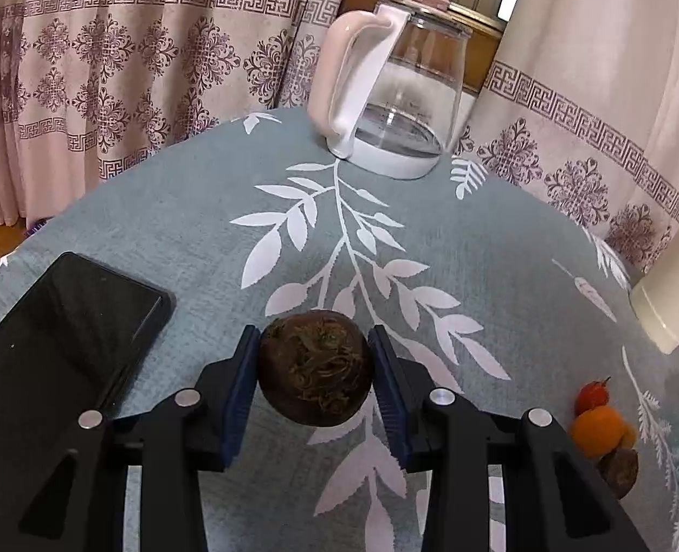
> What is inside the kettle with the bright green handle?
The kettle's handle is pale pink, not green
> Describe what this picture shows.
A black gripper holds a round dark brown object over a grey-green tablecloth with a pale leaf pattern, with a black phone, a glass kettle, some small fruit-like items and patterned curtains around it.
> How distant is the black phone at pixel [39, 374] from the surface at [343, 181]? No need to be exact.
28 cm.
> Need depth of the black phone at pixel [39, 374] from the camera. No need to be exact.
9 cm.
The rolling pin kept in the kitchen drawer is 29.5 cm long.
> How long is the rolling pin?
29.5 cm
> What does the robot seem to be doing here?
Gripping a round dark brown object
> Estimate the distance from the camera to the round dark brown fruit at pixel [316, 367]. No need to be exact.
10 cm.
